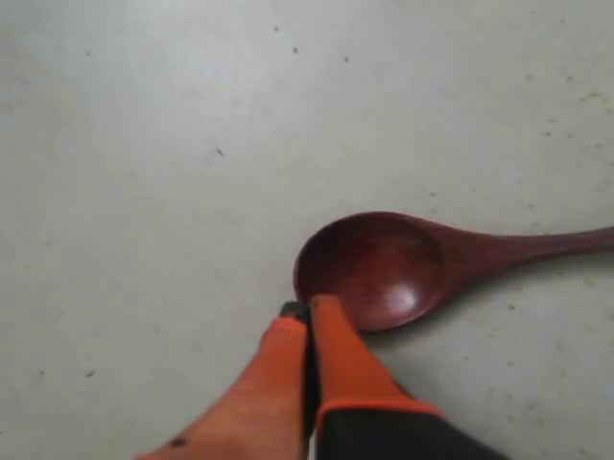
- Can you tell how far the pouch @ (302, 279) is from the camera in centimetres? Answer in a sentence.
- I can't tell, because I don't see any pouch.
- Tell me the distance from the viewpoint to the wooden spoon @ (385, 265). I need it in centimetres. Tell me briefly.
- Roughly 16.0 centimetres.
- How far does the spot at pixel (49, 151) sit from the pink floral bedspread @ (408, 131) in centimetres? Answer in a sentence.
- I don't see a pink floral bedspread.
